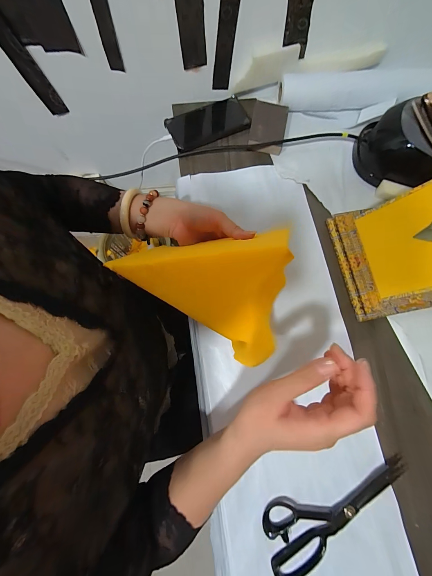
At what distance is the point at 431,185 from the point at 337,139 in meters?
0.221

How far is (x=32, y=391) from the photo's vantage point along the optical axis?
0.624 feet

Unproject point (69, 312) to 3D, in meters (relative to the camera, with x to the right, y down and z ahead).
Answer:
(-0.147, 0.024, 0.253)

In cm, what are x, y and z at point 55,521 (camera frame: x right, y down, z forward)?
(-11.9, 17.3, 18.6)

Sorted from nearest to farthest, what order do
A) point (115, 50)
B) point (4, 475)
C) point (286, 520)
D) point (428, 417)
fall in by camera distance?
point (4, 475), point (286, 520), point (428, 417), point (115, 50)

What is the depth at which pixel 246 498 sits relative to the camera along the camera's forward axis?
0.384 meters

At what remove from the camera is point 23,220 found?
263 millimetres

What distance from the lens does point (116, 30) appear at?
0.427 m

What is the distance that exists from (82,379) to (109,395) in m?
0.037

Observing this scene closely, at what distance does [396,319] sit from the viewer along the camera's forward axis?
450 mm

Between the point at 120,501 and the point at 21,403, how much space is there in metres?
0.147

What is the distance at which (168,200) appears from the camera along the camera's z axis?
1.284 feet

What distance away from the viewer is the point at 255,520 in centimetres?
37.0

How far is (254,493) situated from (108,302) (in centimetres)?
36.0

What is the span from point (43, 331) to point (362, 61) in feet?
2.355

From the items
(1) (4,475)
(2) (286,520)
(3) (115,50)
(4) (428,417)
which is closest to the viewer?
(1) (4,475)

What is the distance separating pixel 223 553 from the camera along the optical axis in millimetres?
371

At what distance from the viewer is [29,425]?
184 mm

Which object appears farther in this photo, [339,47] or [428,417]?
[339,47]

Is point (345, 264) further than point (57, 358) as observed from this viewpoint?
Yes

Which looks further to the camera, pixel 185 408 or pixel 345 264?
pixel 185 408

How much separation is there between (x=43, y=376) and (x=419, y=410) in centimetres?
54.0

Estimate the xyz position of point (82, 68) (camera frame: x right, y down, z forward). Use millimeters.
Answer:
(-252, -412, 474)
